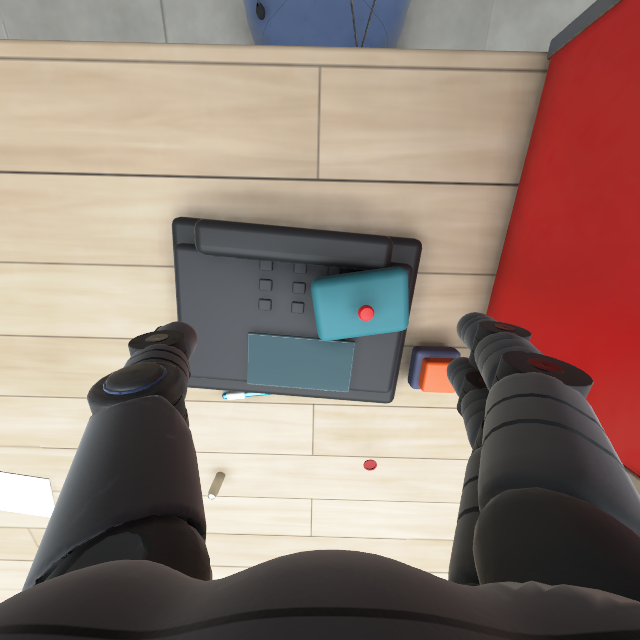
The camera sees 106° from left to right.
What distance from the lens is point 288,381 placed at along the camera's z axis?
39.5 centimetres

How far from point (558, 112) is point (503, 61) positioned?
10.5cm

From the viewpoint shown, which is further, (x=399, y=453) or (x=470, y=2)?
(x=470, y=2)

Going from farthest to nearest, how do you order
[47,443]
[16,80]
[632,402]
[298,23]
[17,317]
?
[298,23] → [47,443] → [17,317] → [16,80] → [632,402]

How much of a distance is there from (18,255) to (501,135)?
0.814m

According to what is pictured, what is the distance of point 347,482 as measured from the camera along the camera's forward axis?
58.3 centimetres

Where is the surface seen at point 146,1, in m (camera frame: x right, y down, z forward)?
(-0.629, -1.155, 0.878)

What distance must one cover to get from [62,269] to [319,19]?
0.996m

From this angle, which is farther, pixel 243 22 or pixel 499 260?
pixel 243 22

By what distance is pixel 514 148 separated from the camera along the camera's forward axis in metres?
0.364

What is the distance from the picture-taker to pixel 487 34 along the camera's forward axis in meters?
0.896

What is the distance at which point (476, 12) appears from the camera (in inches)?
34.54

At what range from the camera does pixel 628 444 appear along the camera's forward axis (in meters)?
0.234

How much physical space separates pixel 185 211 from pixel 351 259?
0.287 metres

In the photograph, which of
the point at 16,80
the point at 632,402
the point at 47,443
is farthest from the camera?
the point at 47,443

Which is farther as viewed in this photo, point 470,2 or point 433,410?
point 470,2

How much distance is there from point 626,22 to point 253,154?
433mm

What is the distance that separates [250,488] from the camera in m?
0.593

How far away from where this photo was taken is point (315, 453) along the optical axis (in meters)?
0.556

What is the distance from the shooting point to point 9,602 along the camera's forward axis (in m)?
0.029

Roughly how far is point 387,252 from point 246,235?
194 millimetres

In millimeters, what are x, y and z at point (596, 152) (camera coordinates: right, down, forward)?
(307, -186, 268)

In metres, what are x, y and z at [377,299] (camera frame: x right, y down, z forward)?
(0.076, -0.027, 0.319)
